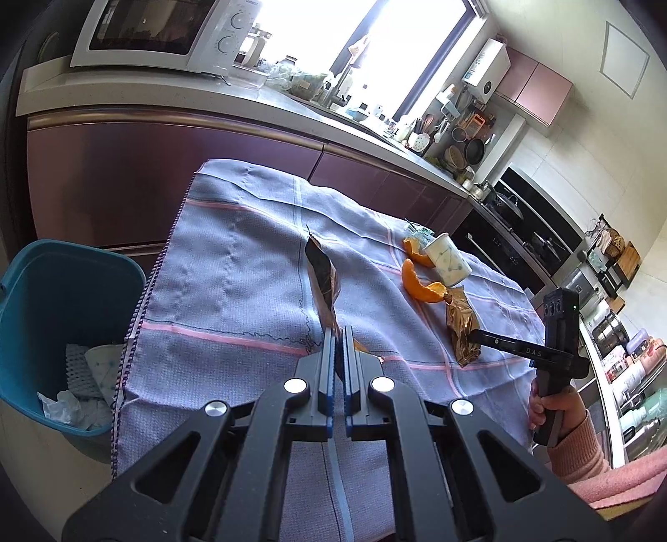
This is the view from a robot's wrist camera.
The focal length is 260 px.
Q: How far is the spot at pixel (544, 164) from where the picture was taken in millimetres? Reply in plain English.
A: The camera's distance to the spot at pixel (544, 164) comes out to 1515 mm.
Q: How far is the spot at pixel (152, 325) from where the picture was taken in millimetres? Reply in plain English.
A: The camera's distance to the spot at pixel (152, 325) comes out to 134 mm.
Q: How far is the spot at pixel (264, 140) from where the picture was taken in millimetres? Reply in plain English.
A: The camera's distance to the spot at pixel (264, 140) comes out to 503 mm.
